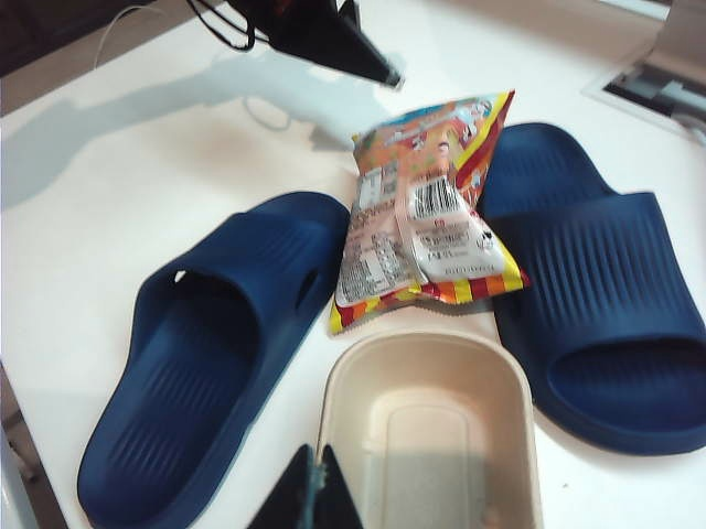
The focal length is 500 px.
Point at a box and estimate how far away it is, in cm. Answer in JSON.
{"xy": [431, 442], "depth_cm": 31.3}
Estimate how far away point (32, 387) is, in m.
0.38
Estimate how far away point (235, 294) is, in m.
0.39
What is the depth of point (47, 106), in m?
0.63
